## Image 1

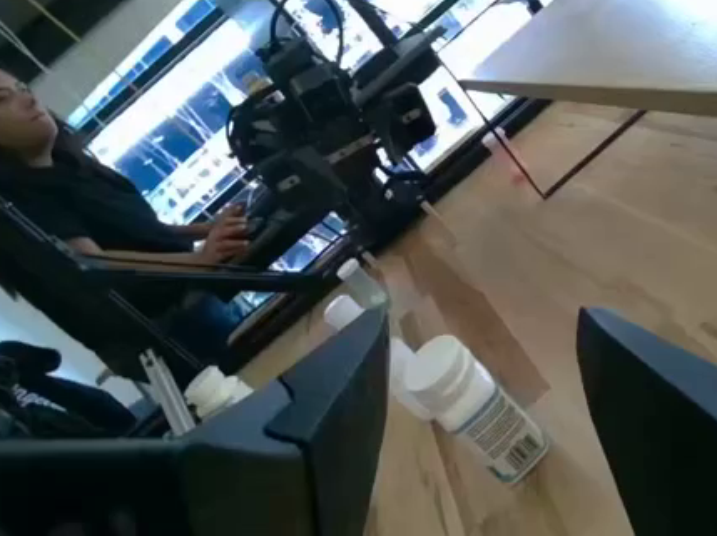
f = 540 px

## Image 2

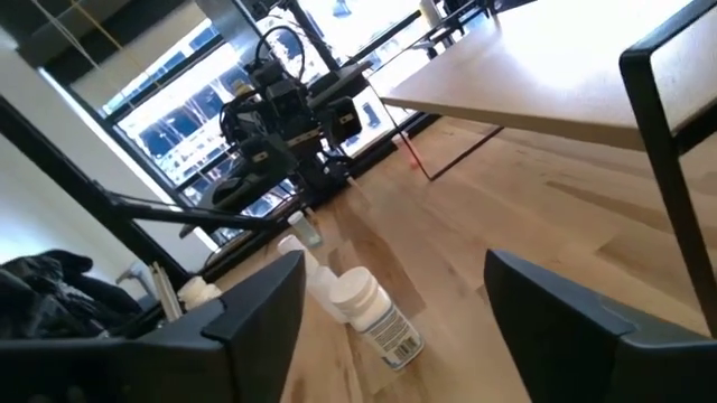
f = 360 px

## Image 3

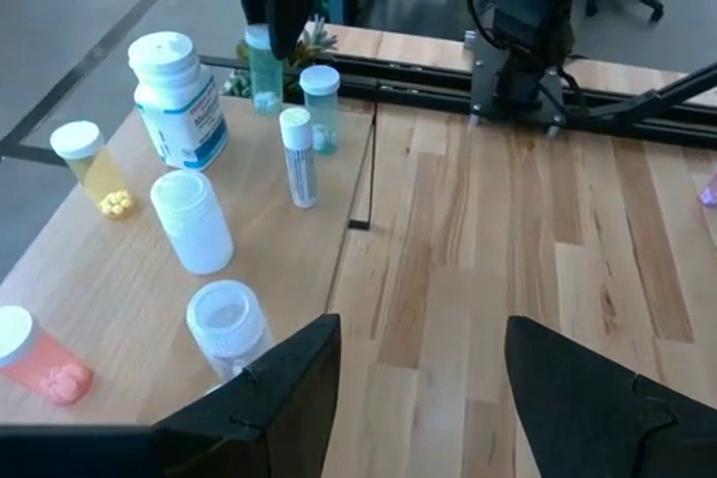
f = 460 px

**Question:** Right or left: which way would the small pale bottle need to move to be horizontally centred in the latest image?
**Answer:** right

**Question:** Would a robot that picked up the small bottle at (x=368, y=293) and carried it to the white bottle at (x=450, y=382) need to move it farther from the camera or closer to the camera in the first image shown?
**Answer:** closer

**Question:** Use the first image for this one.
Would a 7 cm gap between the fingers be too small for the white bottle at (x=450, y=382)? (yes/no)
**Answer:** no

